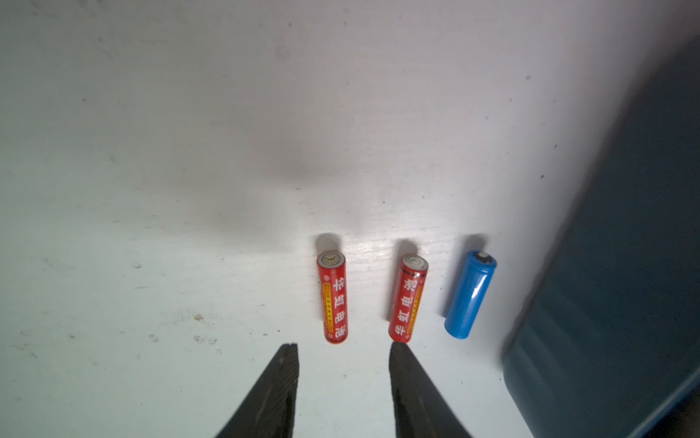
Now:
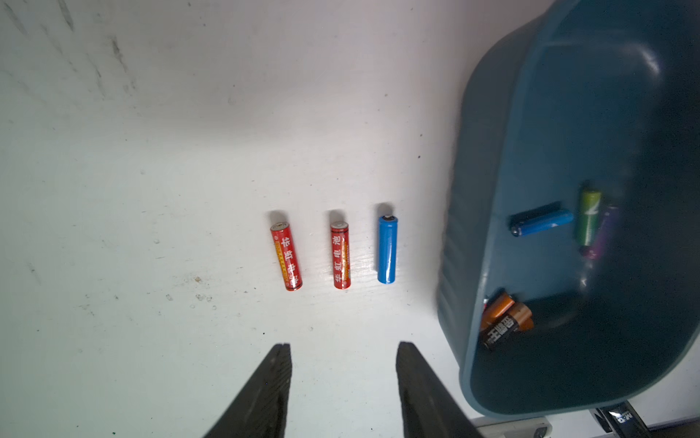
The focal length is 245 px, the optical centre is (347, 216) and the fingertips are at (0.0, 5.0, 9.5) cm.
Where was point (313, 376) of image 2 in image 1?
[336, 423]
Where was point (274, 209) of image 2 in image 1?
[324, 232]
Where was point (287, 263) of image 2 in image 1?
[335, 306]
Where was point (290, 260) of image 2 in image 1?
[340, 302]
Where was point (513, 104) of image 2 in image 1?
out of view
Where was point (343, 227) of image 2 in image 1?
[421, 267]
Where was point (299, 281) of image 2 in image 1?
[347, 330]
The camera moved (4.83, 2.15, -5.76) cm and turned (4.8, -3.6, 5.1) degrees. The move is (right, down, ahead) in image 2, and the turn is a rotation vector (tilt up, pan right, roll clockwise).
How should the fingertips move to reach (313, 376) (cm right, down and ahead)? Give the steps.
Match in image 1: (336, 423)
Lens distortion: small
With the camera's turn undone = (336, 423) rotated by (-4.8, 3.6, -5.1) degrees = (372, 461)
Disparity in y = 461 - 376 = 85 px
Pixels from centre = 461 - 216 = 245 px
Depth = (focal length · move down - pixels from centre · move ahead) / disparity = (245 · 2.15 - 245 · (-5.76)) / 85 = (526.75 - (-1411.2)) / 85 = 1937.95 / 85 = 22.8 cm
Right of the camera ≈ -3.2 cm
Down from the camera ≈ 14.0 cm
Offset = (right, down, depth) - fingertips = (-3.2, 14.0, 22.8) - (0.0, 5.0, 9.5) = (-3.2, 9.0, 13.3) cm
Is that point where the fingertips would close? no
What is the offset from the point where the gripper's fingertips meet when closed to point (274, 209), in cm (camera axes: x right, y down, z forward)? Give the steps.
Match in image 1: (324, 232)
Lens distortion: small
With the camera's turn undone = (324, 232) rotated by (-4.8, 3.6, -5.1) degrees = (342, 254)
Disparity in x = 342 - 274 = 68 px
Pixels from centre = 342 - 347 = -5 px
Depth = (focal length · move right - pixels from centre · move ahead) / disparity = (245 · 4.83 - (-5) · (-5.76)) / 68 = (1183.35 - 28.8) / 68 = 1154.55 / 68 = 17.0 cm
Right of the camera = (x - centre x) · depth / focal length = (274 - 347) · 17.0 / 245 = -5.1 cm
Down from the camera = (y - centre y) · depth / focal length = (209 - 216) · 17.0 / 245 = -0.5 cm
Offset = (right, down, depth) - fingertips = (-5.1, -0.5, 17.0) - (0.0, 5.0, 9.5) = (-5.1, -5.5, 7.5) cm
Is that point where the fingertips would close? no
